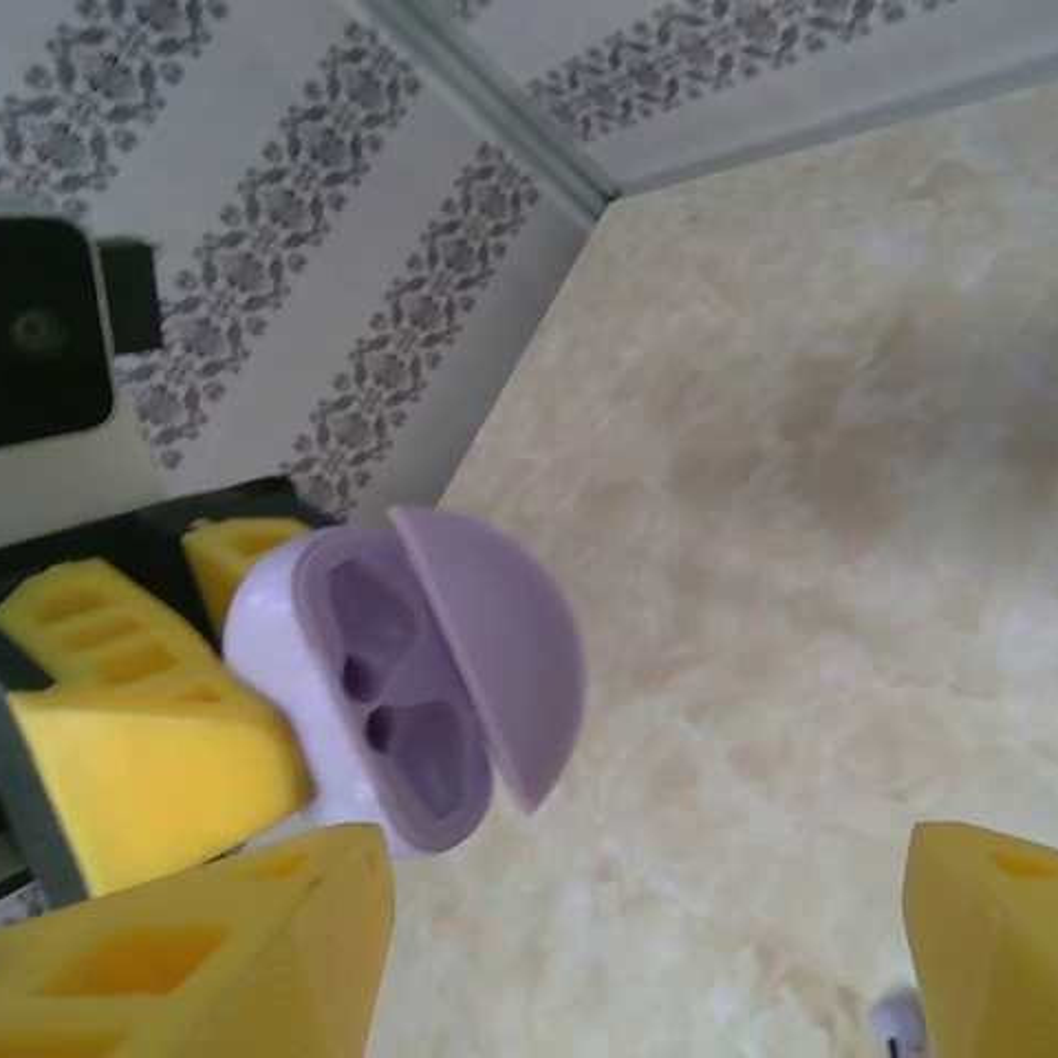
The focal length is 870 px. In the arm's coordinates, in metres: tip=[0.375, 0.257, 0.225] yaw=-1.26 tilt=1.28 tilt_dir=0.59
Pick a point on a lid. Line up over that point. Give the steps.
Lid: pixel (501, 640)
Where the gripper would land: right of the image
Offset right in the image ≈ -0.020 m
Offset up in the image ≈ 0.035 m
Image right, in the arm's axes = (cos(yaw), sin(yaw)) = (cos(-1.26), sin(-1.26)) = (0.306, -0.952)
Image up, in the arm's axes = (-sin(yaw), cos(yaw)) = (0.952, 0.306)
Move = offset right × image right + offset up × image up = -0.020 × (0.306, -0.952) + 0.035 × (0.952, 0.306) = (0.027, 0.030) m
New position = tip + move = (0.375, 0.257) + (0.027, 0.030) = (0.402, 0.287) m
Distance to move = √(0.027² + 0.030²) = 0.040 m
Lined up before the move (within 0.02 m)? 0.040 ≥ 0.02, so no
